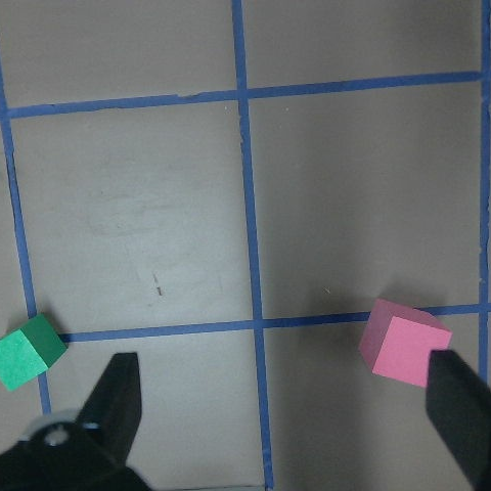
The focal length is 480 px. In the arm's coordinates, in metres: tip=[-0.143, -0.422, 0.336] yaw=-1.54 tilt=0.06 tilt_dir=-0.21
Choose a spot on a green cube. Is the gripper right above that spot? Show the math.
Green cube: pixel (26, 353)
Going straight down, the gripper lands at: (262, 234)
Gap right in the picture: about -0.230 m
Gap up in the picture: about -0.105 m
Picture right, in the arm's axes = (cos(yaw), sin(yaw)) = (cos(-1.54), sin(-1.54)) = (0.031, -1.000)
Picture up, in the arm's axes = (-sin(yaw), cos(yaw)) = (1.000, 0.031)
Move = gap right * picture right + gap up * picture up = -0.230 * (0.031, -1.000) + (-0.105) * (1.000, 0.031) = (-0.112, 0.227) m
Target = tip + move = (-0.143, -0.422) + (-0.112, 0.227) = (-0.255, -0.195) m
Distance to move = sqrt((-0.112)^2 + 0.227^2) = 0.253 m
Lined up (within 0.02 m)? 0.253 >= 0.02, so no
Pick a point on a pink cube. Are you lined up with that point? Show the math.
Pink cube: pixel (400, 338)
Going straight down, the gripper lands at: (262, 234)
Gap right in the picture: about 0.125 m
Gap up in the picture: about -0.092 m
Picture right, in the arm's axes = (cos(yaw), sin(yaw)) = (cos(-1.54), sin(-1.54)) = (0.031, -1.000)
Picture up, in the arm's axes = (-sin(yaw), cos(yaw)) = (1.000, 0.031)
Move = gap right * picture right + gap up * picture up = 0.125 * (0.031, -1.000) + (-0.092) * (1.000, 0.031) = (-0.088, -0.128) m
Target = tip + move = (-0.143, -0.422) + (-0.088, -0.128) = (-0.231, -0.550) m
Distance to move = sqrt((-0.088)^2 + (-0.128)^2) = 0.155 m
Lined up (within 0.02 m)? 0.155 >= 0.02, so no
